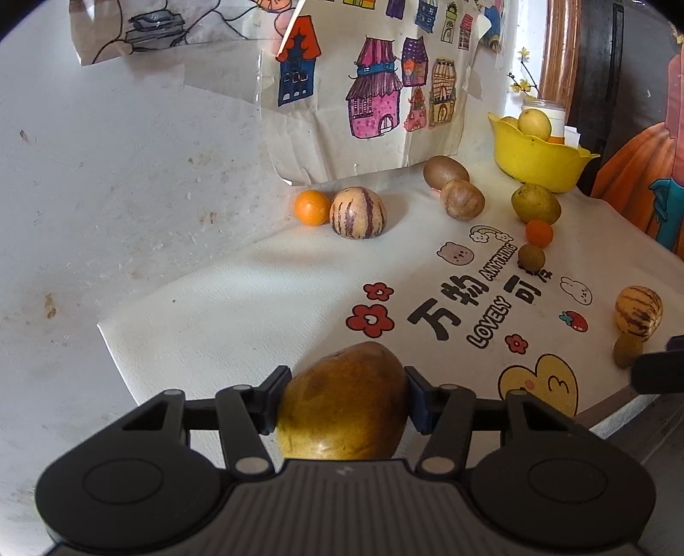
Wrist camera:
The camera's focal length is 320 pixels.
Between the mango at column 342, row 402 and the point at column 274, row 446, what's the distance?

0.060 meters

Where along the depth axis is the desk at column 86, row 214, counting from the camera?

0.154 meters

Estimate the camera's range to the point at column 377, row 423.

0.104 meters

Based on this photo, what's the distance between the point at column 377, row 423 and the desk at column 86, row 214?

0.215 meters

Let me know the depth of the point at column 520, row 291.

0.248 meters

